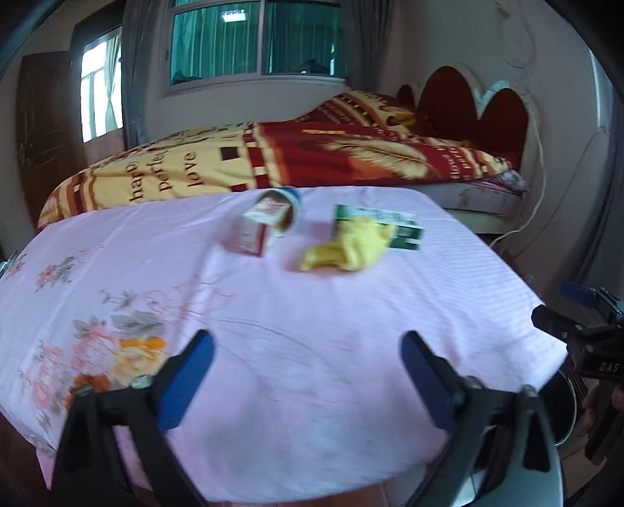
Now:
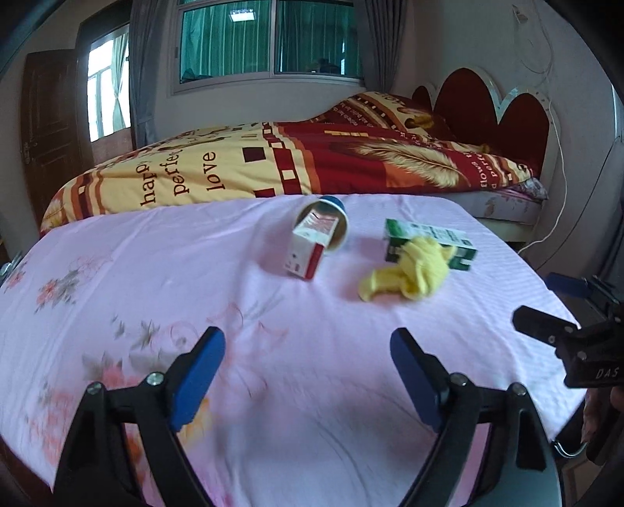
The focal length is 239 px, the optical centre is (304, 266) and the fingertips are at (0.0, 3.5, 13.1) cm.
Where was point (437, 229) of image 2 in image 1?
[384, 212]
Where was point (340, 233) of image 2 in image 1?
[291, 217]
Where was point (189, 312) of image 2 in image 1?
[161, 283]
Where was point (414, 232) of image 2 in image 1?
[357, 214]
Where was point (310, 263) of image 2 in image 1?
[258, 240]
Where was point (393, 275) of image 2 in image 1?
[331, 249]
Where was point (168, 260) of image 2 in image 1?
[149, 245]
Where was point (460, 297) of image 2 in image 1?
[401, 271]
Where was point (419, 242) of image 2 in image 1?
[354, 220]
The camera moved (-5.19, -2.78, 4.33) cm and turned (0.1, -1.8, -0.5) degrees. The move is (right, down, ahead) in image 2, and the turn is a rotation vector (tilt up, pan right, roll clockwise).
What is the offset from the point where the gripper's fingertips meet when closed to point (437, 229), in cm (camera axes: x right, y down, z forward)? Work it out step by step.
Match in image 1: (384, 212)
Lens distortion: too large to triangulate
Estimated depth ≈ 29.0 cm
Right of the camera ≈ 18.3 cm
Down from the camera ≈ -5.0 cm
Offset = (right, down, depth) - fingertips = (18.3, -5.0, 29.0) - (0.0, 3.5, 13.1) = (18.3, -8.5, 15.9) cm
If I closed now, would that point be between the fingertips? no
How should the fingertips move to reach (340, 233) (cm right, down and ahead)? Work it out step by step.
Match in image 1: (291, 217)
Lens distortion: small
With the camera's turn undone = (291, 217) rotated by (-0.1, 1.8, 0.5) degrees = (299, 217)
Shift in x = 299 - 340 = -41 px
Pixels from centre = 299 - 304 = -5 px
Depth = (focal length × move right - pixels from centre × move ahead) / shift = (239 × (-5.19) - (-5) × 4.33) / (-41) = (-1240.41 - (-21.65)) / (-41) = -1218.76 / (-41) = 29.7 cm
Right of the camera = (x - centre x) × depth / focal length = (340 - 304) × 29.7 / 239 = 4.5 cm
Down from the camera = (y - centre y) × depth / focal length = (233 - 266) × 29.7 / 239 = -4.1 cm
Offset = (right, down, depth) - fingertips = (4.5, -4.1, 29.7) - (0.0, 3.5, 13.1) = (4.5, -7.6, 16.6) cm
If I closed now, would that point be between the fingertips? no
